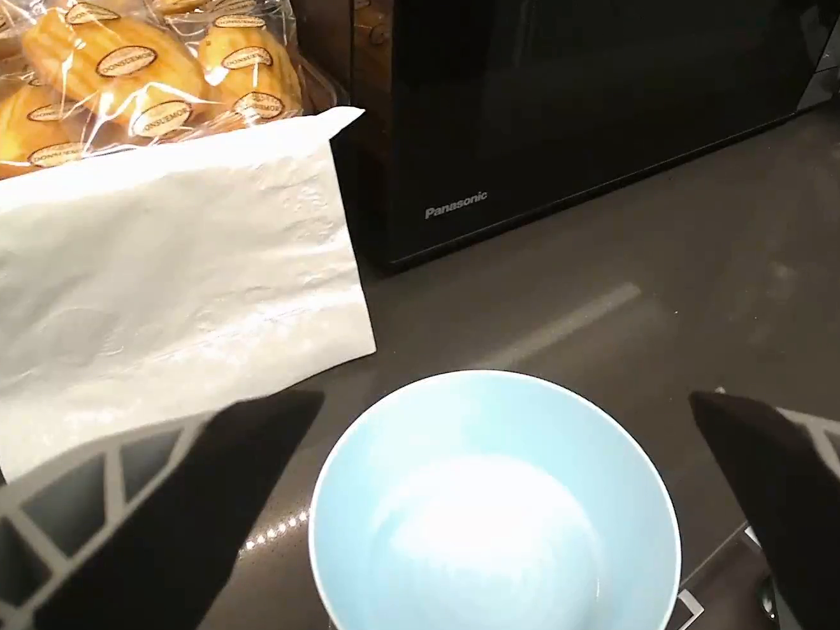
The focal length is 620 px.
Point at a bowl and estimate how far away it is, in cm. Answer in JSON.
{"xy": [495, 544], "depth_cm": 22.9}
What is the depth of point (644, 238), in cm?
39.7
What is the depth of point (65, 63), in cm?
22.6
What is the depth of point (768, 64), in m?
0.47
